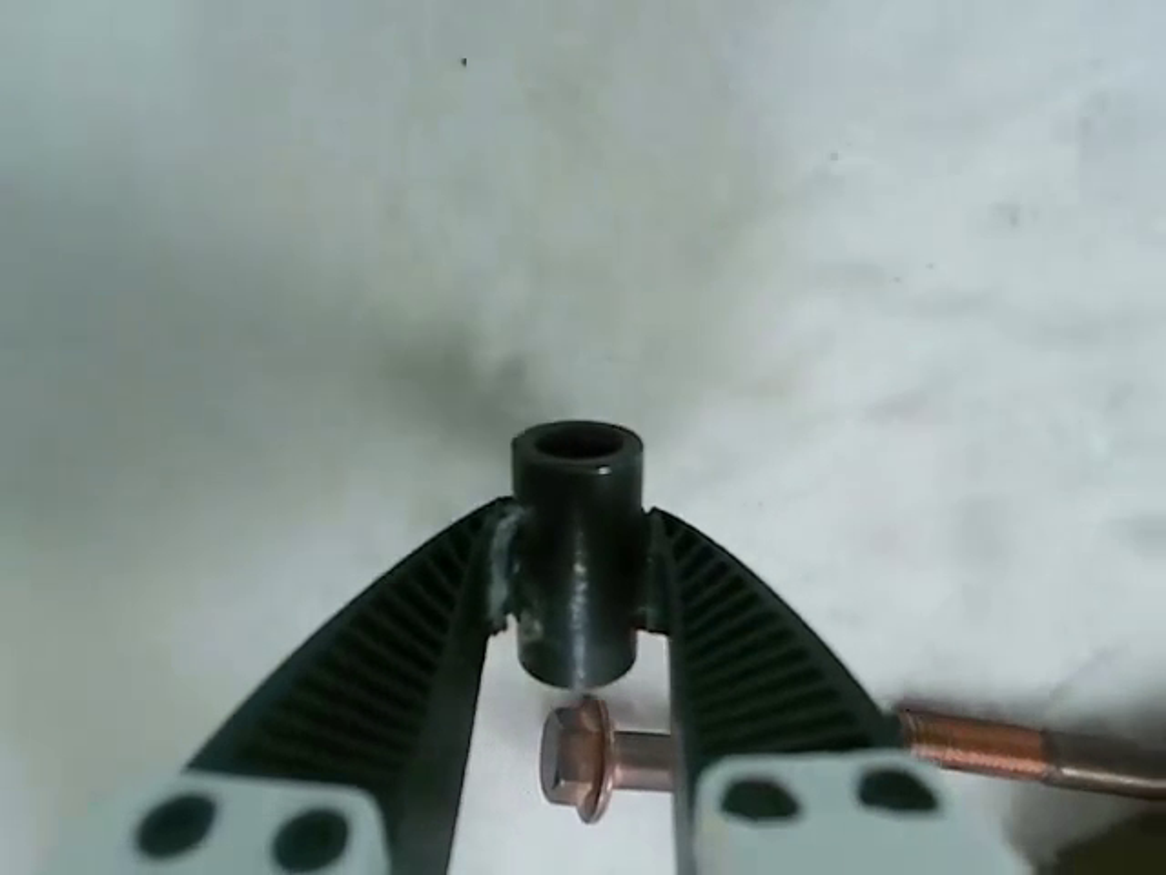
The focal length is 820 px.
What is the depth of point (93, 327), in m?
0.141
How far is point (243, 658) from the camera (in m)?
0.161
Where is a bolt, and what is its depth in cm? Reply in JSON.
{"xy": [589, 761], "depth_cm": 15.1}
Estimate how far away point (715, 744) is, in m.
0.087
